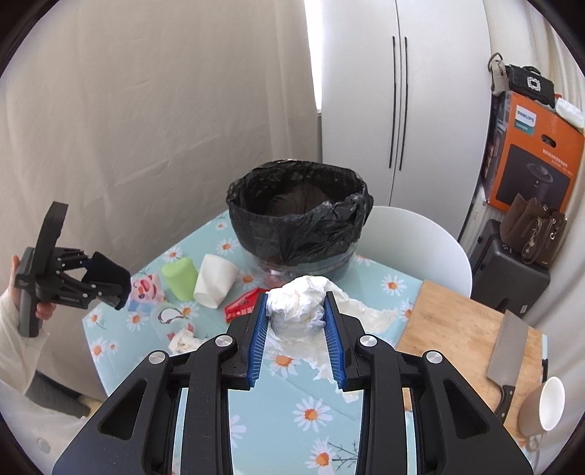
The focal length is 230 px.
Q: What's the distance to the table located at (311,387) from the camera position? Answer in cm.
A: 28.5 cm.
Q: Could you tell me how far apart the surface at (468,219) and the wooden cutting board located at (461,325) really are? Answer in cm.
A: 104.4 cm.
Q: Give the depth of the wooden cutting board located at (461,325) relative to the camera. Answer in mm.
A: 303 mm.
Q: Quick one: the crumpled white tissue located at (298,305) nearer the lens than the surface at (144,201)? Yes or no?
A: Yes.
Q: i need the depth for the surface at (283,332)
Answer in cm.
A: 11.7 cm.
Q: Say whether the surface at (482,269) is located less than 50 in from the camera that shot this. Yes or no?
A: Yes.
